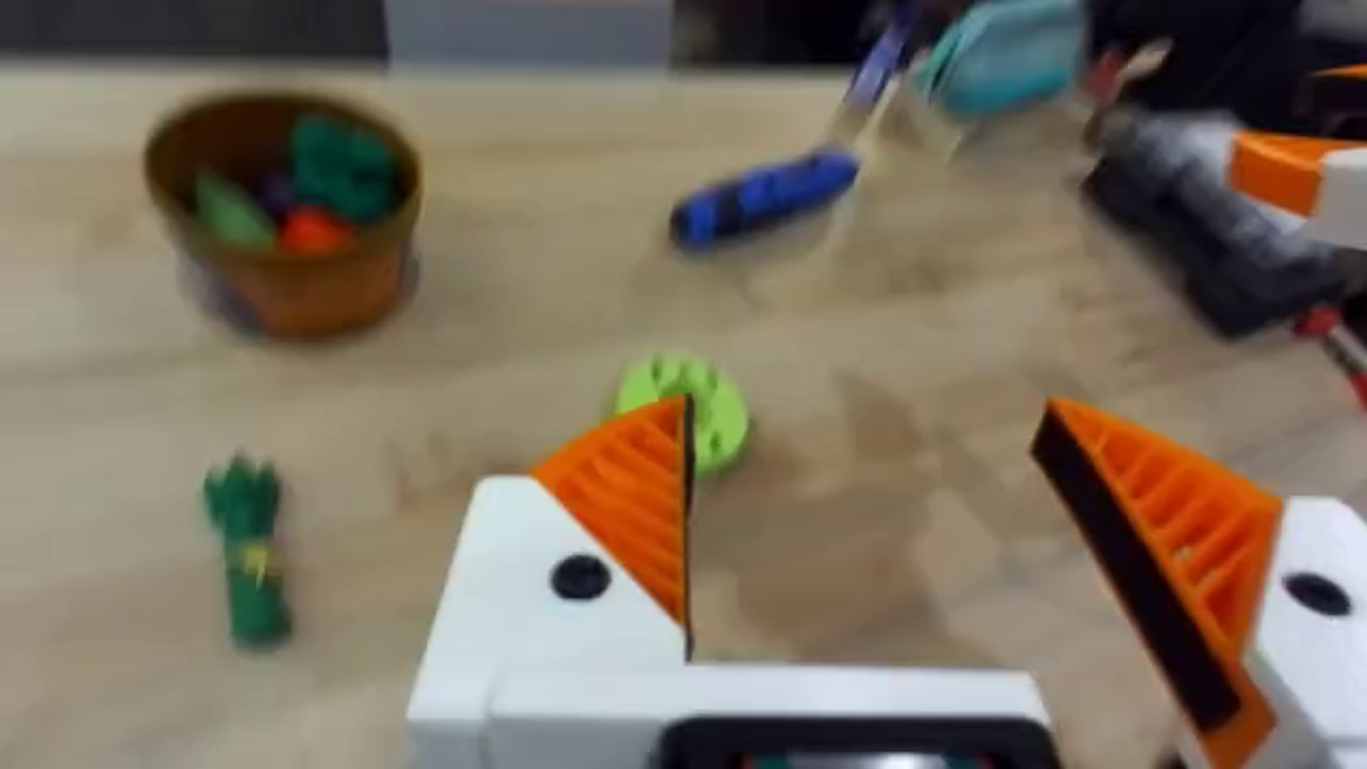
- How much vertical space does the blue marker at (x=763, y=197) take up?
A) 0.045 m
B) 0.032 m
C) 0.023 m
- A
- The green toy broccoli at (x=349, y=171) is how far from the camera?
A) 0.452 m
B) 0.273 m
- A
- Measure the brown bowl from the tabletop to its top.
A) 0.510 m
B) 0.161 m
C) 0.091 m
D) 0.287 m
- C
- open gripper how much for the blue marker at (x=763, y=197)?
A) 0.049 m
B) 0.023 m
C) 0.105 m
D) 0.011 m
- A
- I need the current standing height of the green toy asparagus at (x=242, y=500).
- 0.031 m
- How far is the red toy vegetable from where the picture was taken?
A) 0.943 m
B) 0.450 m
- B
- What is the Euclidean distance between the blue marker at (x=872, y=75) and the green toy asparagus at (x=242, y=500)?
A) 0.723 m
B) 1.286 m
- A
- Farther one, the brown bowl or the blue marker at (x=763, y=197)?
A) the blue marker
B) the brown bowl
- A
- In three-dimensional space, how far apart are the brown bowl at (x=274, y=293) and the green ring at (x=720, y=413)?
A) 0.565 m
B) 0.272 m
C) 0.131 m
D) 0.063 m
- B
